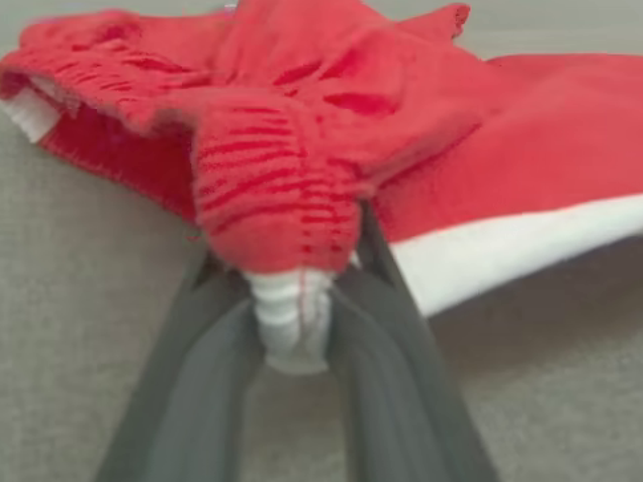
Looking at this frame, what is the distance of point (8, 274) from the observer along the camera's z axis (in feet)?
0.616

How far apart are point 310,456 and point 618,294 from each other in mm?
120

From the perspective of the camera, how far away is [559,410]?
0.189 meters

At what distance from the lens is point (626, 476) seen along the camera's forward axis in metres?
0.179

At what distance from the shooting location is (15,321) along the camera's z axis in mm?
178

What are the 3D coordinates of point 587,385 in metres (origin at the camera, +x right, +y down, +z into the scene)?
(0.076, 0.041, 0.196)

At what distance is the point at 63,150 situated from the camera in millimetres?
220

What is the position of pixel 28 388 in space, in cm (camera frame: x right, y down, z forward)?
(-7.2, 3.6, 16.6)

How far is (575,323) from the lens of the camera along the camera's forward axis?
211 mm

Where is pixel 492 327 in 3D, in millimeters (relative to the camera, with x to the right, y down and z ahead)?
(51, 25, 204)

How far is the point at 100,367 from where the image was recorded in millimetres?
173

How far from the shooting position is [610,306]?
219mm

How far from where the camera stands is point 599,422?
189 mm
